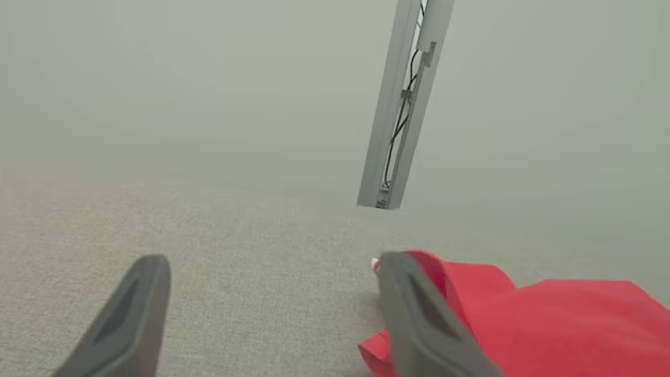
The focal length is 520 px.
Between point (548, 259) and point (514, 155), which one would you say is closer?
point (548, 259)

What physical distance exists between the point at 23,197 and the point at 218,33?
410 millimetres

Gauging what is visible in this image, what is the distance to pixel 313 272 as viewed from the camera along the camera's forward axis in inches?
14.55

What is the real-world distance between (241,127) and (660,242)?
0.68m

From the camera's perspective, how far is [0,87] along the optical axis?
770 millimetres

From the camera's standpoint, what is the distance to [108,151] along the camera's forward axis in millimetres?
812

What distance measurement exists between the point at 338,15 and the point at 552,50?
0.30m

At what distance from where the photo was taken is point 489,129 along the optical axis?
31.87 inches

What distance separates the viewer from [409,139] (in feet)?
2.68

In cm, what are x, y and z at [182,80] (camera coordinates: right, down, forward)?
(-22.5, -15.9, 77.2)

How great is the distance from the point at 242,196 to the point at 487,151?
0.46 meters

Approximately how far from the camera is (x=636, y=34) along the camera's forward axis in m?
0.76

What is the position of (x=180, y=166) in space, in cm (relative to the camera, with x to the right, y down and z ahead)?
(-24.5, -3.5, 81.9)

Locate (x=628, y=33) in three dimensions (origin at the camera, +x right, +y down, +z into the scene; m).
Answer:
(0.396, -0.208, 0.761)

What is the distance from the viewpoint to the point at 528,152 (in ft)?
2.69

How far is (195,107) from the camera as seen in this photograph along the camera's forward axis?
2.582 ft

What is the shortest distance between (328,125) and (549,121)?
32.2 cm

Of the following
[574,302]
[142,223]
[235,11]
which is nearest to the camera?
[574,302]

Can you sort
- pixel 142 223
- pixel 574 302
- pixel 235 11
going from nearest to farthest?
pixel 574 302 → pixel 142 223 → pixel 235 11

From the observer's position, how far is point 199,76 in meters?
0.77

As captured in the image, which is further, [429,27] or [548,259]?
[429,27]

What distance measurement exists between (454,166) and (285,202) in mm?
407

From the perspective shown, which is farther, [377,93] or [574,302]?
[377,93]
